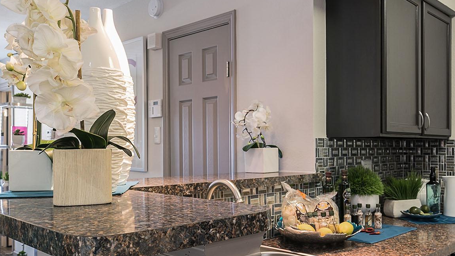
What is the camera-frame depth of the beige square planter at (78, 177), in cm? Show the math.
Edges: (53, 177), (111, 177)
True size parallel to the image plane ≈ 11.8 cm
Size in the image = 111 − 53 = 58 px
Focal length ≈ 430 px
Distance from the camera = focal length × true size / size in the image = 430 × 11.8 / 58 = 87.5 cm
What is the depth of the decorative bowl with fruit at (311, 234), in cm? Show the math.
Edges: (279, 230), (348, 237)
True size parallel to the image plane ≈ 28.0 cm
Size in the image = √((348 − 279)² + (237 − 230)²) = 69 px
Distance from the camera = focal length × true size / size in the image = 430 × 28.0 / 69 = 174.5 cm
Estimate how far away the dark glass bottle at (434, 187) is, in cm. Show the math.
Edges: (432, 166), (434, 213)
True size parallel to the image plane ≈ 28.0 cm
Size in the image = √((434 − 432)² + (213 − 166)²) = 47 px
Distance from the camera = focal length × true size / size in the image = 430 × 28.0 / 47 = 256.2 cm
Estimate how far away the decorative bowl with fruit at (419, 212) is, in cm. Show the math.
Edges: (401, 212), (441, 214)
True size parallel to the image plane ≈ 21.6 cm
Size in the image = √((441 − 401)² + (214 − 212)²) = 40 px
Distance from the camera = focal length × true size / size in the image = 430 × 21.6 / 40 = 232.2 cm
